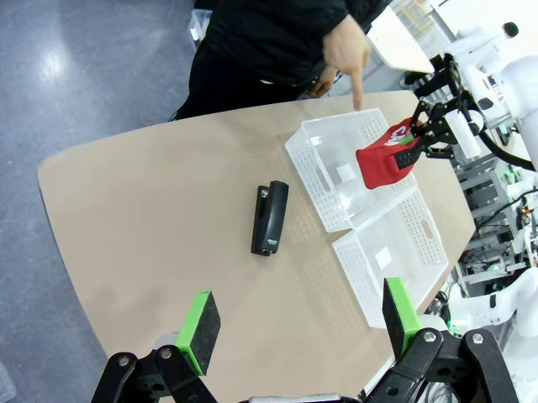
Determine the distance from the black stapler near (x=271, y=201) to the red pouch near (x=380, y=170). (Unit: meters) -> About 0.190 meters.
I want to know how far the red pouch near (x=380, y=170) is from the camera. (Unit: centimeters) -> I'd estimate 48.7 centimeters.
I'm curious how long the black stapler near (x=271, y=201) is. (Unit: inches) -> around 4.7 inches
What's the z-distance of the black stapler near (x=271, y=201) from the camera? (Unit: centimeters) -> The black stapler near (x=271, y=201) sits about 46.9 centimeters away.
